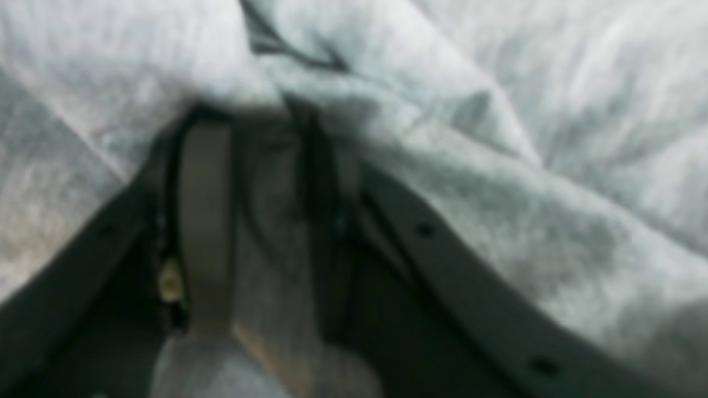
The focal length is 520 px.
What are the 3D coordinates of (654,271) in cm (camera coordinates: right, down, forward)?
(6.0, 1.4, 11.7)

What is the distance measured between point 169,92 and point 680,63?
9.9 centimetres

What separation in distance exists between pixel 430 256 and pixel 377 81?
45 millimetres

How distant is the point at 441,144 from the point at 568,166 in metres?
0.03

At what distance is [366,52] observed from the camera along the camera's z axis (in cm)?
10.5

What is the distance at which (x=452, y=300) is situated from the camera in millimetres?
68

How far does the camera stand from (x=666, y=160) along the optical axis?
0.12 metres

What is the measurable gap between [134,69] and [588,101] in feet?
0.29

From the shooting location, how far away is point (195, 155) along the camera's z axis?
9.1 centimetres

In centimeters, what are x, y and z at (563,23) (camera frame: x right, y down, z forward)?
(4.1, -3.6, 11.2)

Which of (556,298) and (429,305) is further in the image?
(556,298)

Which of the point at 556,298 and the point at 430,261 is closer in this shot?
the point at 430,261

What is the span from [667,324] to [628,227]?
0.02 m

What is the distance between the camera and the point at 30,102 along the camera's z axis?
4.31 inches

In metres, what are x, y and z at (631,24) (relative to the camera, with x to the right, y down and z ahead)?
(0.053, -0.034, 0.110)

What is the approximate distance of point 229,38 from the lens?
9.8 cm

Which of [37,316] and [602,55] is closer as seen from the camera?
[37,316]

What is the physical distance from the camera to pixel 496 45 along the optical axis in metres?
0.11

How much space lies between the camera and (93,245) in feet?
0.24

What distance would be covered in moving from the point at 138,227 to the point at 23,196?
0.172 feet

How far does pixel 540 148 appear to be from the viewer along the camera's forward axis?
11.3 centimetres
